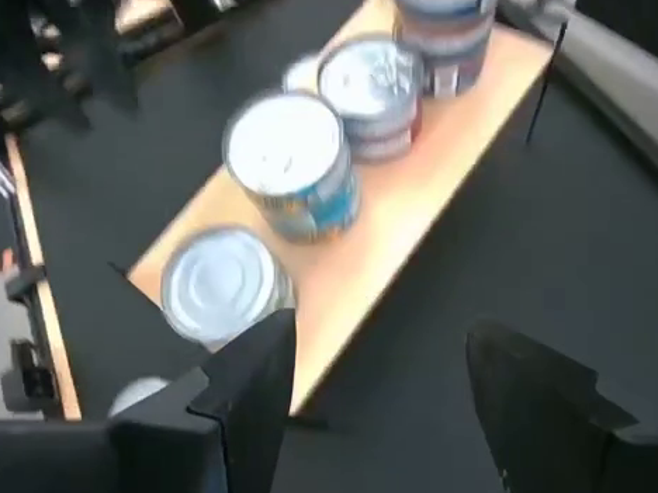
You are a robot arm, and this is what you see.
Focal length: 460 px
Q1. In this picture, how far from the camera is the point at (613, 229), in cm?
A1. The point at (613, 229) sits about 47.9 cm away.

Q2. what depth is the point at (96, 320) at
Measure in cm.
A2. 56.9 cm from the camera.

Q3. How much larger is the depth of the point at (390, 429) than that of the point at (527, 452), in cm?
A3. That's about 37.5 cm.

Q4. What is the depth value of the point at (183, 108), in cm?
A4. The camera is 67.5 cm from the point at (183, 108).

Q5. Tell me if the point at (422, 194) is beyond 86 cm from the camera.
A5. no

